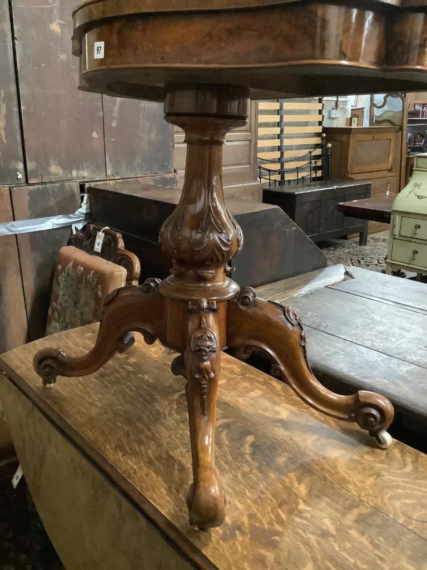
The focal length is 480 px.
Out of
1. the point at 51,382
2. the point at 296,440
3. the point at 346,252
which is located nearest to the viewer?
the point at 296,440

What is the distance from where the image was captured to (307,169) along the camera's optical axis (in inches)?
197

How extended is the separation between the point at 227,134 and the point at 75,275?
233 cm

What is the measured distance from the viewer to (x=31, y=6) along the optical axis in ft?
5.51

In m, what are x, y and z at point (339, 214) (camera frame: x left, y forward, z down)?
(-1.12, 4.27, -0.63)

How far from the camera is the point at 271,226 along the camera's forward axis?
5.28 feet

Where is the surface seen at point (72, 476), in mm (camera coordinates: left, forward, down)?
(257, 877, 348)

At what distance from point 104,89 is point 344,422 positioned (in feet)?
2.52

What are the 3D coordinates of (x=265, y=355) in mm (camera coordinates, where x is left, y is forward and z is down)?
(-91, 845, 123)

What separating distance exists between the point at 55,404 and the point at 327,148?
4.46 meters

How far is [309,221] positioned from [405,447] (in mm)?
3357

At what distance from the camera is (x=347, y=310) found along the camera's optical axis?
1477 mm

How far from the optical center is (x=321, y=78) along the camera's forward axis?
2.55ft

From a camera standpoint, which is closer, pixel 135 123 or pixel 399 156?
pixel 135 123

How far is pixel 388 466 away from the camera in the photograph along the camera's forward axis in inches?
31.1

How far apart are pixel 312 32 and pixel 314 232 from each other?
371 cm

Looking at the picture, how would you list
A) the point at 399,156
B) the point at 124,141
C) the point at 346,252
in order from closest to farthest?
the point at 124,141 → the point at 346,252 → the point at 399,156

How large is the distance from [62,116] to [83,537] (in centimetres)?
150

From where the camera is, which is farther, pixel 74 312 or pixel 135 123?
pixel 135 123

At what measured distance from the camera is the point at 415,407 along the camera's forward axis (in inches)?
37.7

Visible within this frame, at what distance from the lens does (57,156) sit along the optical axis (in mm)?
1850

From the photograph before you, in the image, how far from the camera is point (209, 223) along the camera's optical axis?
0.76 meters
